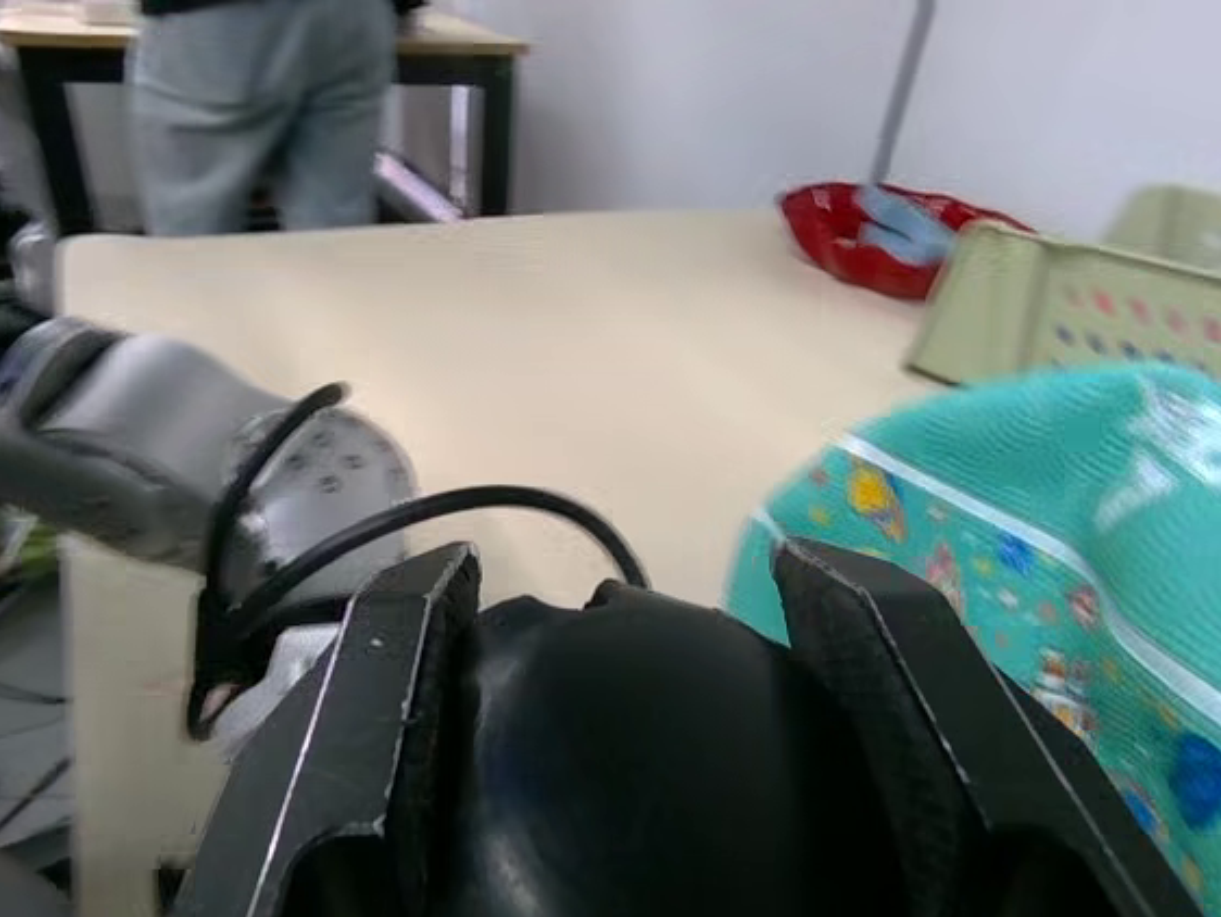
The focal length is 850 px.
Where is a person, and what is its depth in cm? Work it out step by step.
Location: (259, 101)
Edge pixels: (129, 118), (381, 118)
Apparent span = 381 - 129 = 252 px
Physical span ≈ 32.9 cm
Depth = focal length · physical span / apparent span = 850 · 32.9 / 252 = 111.0 cm
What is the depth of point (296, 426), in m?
0.254
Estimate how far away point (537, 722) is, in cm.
7.1
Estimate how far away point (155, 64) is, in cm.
104.2
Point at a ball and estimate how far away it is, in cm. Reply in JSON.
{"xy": [652, 805], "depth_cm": 6.6}
